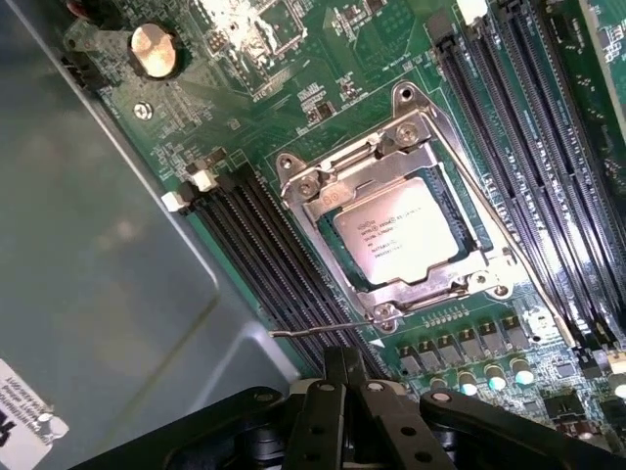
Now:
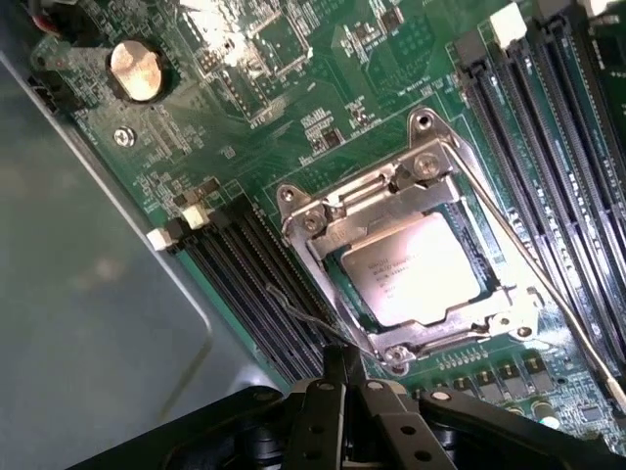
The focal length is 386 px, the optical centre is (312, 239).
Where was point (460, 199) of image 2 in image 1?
[438, 164]
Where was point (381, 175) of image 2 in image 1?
[368, 143]
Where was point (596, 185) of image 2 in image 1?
[560, 151]
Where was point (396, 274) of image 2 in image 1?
[382, 234]
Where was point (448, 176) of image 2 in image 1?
[427, 143]
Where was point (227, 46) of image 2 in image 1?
[232, 28]
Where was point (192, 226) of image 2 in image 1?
[201, 189]
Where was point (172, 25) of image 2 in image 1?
[185, 10]
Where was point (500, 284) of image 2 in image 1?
[476, 245]
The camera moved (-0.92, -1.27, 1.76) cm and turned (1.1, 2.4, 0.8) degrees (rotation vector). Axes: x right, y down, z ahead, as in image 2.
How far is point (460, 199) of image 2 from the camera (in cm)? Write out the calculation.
Same point in image 1: (438, 164)
Lens distortion: small
With the camera's turn undone = (438, 164) rotated by (-1.1, -2.4, -0.8) degrees = (419, 171)
Shift in x = 419 − 460 = -41 px
Pixels from centre = 419 − 312 = 107 px
Depth = (focal length × move right − pixels from centre × move ahead) ÷ shift = (386 × (-0.92) − 107 × 1.76) ÷ (-41) = (-355.12 − 188.32) ÷ (-41) = -543.44 ÷ (-41) = 13.3 cm
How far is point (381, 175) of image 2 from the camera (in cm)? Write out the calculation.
Same point in image 1: (368, 143)
Lens distortion: small
With the camera's turn undone = (368, 143) rotated by (-1.1, -2.4, -0.8) degrees = (350, 151)
Shift in x = 350 − 381 = -31 px
Pixels from centre = 350 − 312 = 38 px
Depth = (focal length × move right − pixels from centre × move ahead) ÷ shift = (386 × (-0.92) − 38 × 1.76) ÷ (-31) = (-355.12 − 66.88) ÷ (-31) = -422 ÷ (-31) = 13.6 cm
